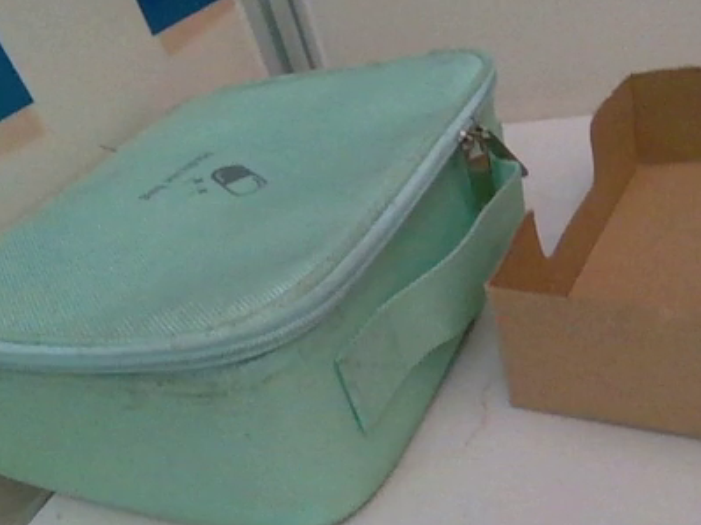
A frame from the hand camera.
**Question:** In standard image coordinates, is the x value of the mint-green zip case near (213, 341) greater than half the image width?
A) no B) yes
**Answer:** A

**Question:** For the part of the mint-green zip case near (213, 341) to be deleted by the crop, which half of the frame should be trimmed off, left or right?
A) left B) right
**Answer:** A

